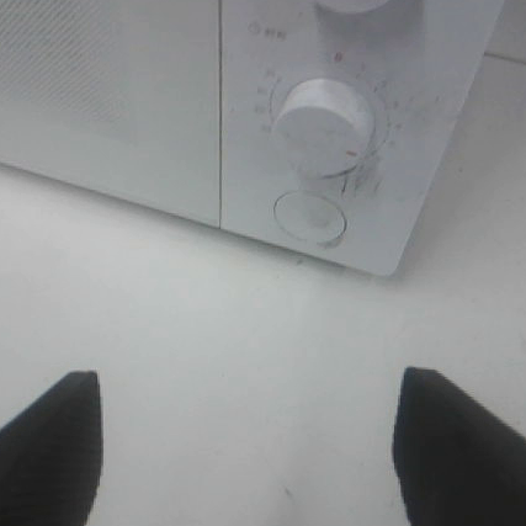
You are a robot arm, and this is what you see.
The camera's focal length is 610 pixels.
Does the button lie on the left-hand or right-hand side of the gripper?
Right
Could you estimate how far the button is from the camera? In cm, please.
29.6cm
